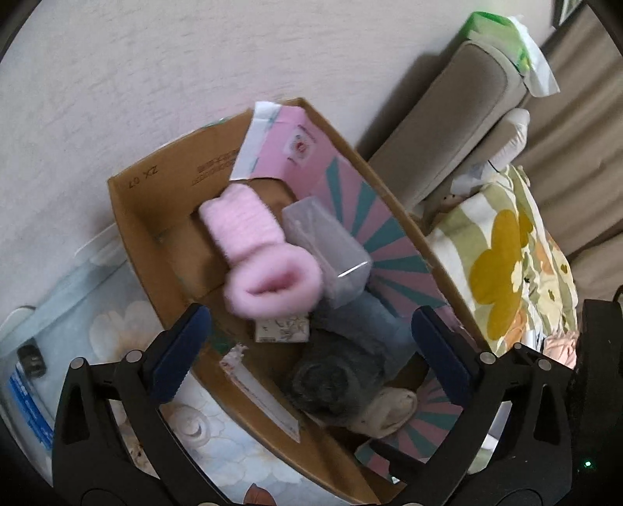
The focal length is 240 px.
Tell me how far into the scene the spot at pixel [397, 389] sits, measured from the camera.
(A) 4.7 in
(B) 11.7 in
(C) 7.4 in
(C) 7.4 in

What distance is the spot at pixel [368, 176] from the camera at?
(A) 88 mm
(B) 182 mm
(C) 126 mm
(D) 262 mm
(B) 182 mm

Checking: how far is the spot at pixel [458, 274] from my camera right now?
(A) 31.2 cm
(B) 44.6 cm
(B) 44.6 cm

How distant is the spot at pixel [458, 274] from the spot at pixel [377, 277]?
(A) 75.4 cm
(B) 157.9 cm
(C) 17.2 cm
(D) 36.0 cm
(D) 36.0 cm

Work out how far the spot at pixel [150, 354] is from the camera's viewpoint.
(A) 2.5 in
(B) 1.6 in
(A) 2.5 in

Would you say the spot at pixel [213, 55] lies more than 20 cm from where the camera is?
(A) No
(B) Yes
(A) No

